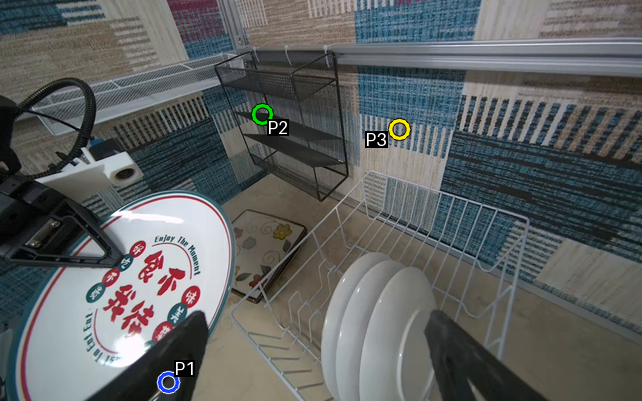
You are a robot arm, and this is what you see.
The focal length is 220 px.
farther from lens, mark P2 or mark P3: mark P2
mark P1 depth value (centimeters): 8.0
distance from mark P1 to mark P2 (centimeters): 71.6
